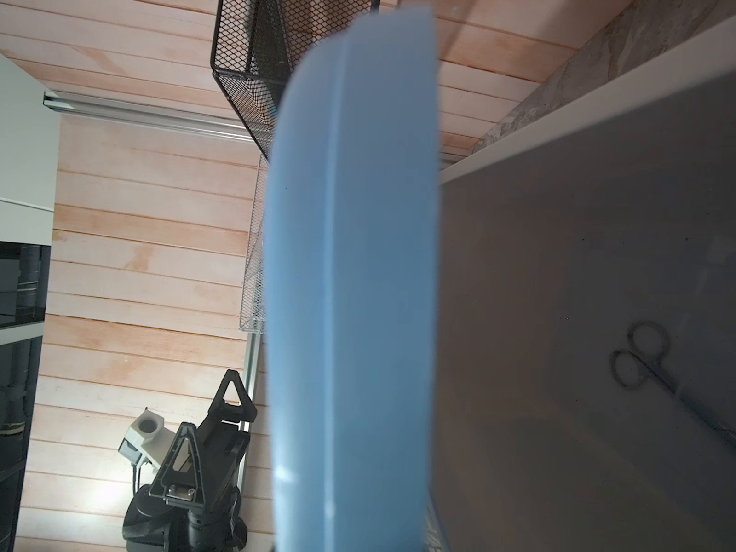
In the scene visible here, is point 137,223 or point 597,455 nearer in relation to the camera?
point 597,455

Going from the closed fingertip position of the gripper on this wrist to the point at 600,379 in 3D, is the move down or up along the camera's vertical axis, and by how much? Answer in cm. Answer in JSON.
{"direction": "down", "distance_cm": 4.1}

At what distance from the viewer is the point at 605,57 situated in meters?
0.34

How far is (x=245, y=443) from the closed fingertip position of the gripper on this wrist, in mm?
396

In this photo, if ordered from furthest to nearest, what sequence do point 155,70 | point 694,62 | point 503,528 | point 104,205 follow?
1. point 104,205
2. point 155,70
3. point 503,528
4. point 694,62

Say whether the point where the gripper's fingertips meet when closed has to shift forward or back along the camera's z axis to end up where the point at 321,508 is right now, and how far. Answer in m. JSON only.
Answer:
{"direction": "back", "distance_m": 0.039}

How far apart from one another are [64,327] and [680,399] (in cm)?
102.8

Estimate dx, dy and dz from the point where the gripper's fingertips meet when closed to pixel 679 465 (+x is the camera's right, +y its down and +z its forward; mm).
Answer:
(227, 76, 142)

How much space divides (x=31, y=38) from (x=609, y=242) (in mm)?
884

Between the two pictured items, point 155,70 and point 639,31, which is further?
point 155,70

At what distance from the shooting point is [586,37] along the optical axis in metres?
0.37

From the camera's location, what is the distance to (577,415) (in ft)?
1.07

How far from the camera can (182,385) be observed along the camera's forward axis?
70.2 centimetres

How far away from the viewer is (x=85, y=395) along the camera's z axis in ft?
2.23

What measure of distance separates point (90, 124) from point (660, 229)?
1.00m

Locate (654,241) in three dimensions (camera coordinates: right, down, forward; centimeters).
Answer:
(23.0, -2.7, 26.6)

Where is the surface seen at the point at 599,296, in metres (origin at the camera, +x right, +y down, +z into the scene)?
(0.220, 0.018, 0.312)

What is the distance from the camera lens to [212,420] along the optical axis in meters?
0.41

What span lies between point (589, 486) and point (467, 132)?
553 mm

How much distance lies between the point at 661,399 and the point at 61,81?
40.52 inches

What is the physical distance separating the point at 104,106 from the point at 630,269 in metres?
0.95

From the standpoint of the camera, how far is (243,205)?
0.70 metres

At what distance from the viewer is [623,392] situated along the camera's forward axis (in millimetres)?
282

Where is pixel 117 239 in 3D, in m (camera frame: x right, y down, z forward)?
(-0.586, -0.080, 0.678)

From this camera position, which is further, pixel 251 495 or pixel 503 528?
pixel 251 495

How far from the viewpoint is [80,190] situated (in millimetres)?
666

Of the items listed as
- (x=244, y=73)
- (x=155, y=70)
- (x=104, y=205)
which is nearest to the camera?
(x=244, y=73)
